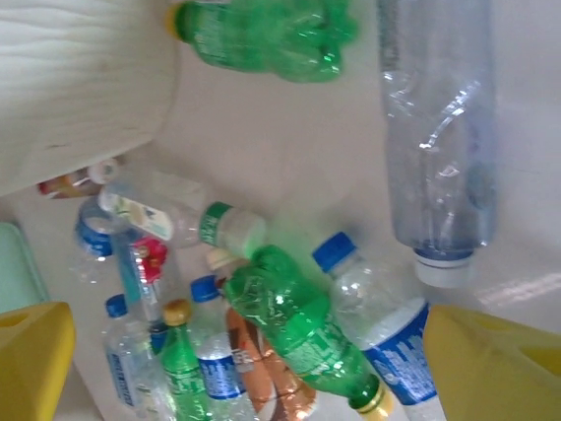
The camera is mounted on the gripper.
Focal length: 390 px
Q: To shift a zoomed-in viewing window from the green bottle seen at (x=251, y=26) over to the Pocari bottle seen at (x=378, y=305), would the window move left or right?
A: right
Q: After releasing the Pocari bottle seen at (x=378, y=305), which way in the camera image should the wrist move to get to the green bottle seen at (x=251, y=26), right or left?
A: left
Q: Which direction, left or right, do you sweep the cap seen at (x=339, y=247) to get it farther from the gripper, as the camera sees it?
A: right
